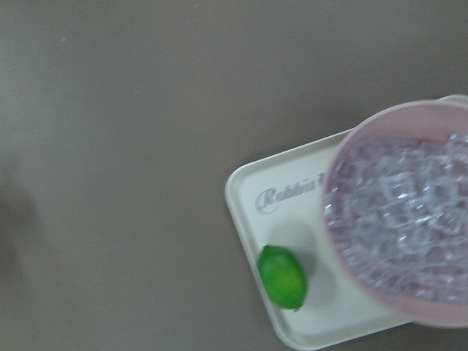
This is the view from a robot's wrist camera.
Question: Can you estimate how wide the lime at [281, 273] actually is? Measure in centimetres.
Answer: 4.2

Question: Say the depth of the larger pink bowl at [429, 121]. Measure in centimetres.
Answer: 31.2

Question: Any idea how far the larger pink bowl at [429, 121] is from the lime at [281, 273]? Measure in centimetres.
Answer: 20.2

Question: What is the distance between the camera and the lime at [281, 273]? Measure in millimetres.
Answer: 346

